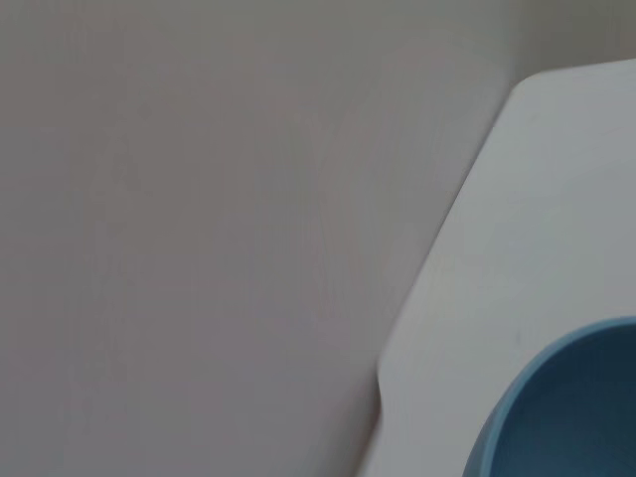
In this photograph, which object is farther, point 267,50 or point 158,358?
point 267,50

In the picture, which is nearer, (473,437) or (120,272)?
(120,272)

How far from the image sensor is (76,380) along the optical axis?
0.921 ft

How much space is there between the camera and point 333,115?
1.365 feet

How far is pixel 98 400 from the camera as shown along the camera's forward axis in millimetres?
290

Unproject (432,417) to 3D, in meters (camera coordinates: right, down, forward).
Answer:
(0.083, 0.121, 0.418)

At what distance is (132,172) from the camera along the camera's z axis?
11.75 inches

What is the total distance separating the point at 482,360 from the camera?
16.98 inches

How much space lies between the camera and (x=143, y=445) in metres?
0.308

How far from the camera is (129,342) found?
0.301 m

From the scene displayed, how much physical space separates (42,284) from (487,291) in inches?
12.93

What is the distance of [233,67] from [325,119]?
0.285ft

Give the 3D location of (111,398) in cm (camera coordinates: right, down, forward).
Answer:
(-9.6, 7.6, 29.5)

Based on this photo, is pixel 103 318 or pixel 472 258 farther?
pixel 472 258

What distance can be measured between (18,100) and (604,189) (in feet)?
1.413

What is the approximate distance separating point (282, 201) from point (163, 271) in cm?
9.7

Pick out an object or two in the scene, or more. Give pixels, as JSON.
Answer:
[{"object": "blue bowl", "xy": [556, 417]}]

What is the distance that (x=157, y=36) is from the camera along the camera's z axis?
1.001 feet
